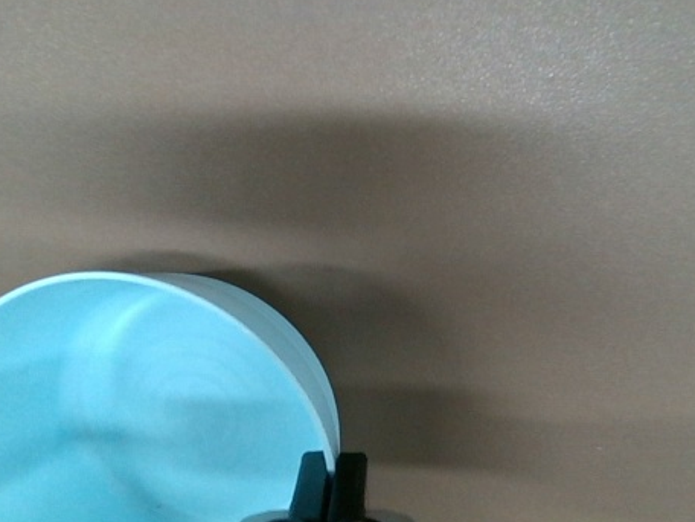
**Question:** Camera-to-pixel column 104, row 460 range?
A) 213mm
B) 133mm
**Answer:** A

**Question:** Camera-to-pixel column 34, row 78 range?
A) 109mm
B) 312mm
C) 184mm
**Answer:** C

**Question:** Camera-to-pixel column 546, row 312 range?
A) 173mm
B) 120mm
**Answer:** A

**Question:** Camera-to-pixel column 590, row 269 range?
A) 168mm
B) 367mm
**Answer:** A

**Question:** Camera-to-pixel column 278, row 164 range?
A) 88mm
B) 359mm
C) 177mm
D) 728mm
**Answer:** C

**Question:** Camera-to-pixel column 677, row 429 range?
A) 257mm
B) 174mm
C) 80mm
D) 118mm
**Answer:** B

